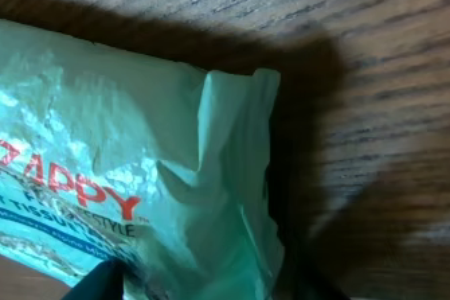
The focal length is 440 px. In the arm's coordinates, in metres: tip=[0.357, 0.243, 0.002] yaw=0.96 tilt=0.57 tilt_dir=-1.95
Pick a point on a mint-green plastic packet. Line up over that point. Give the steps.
Mint-green plastic packet: pixel (85, 147)
Spot straight below the gripper: (206, 281)
Offset right in the picture ≈ -0.015 m
Offset up in the picture ≈ 0.037 m
Picture right, in the arm's axes = (cos(yaw), sin(yaw)) = (cos(0.96), sin(0.96)) = (0.574, 0.819)
Picture up, in the arm's axes = (-sin(yaw), cos(yaw)) = (-0.819, 0.574)
Move = offset right × picture right + offset up × picture up = -0.015 × (0.574, 0.819) + 0.037 × (-0.819, 0.574) = (-0.039, 0.009) m
New position = tip + move = (0.357, 0.243) + (-0.039, 0.009) = (0.318, 0.252) m
Distance to move = √((-0.039)² + 0.009²) = 0.040 m
Lined up before moving (within 0.02 m)? 0.040 ≥ 0.02, so no
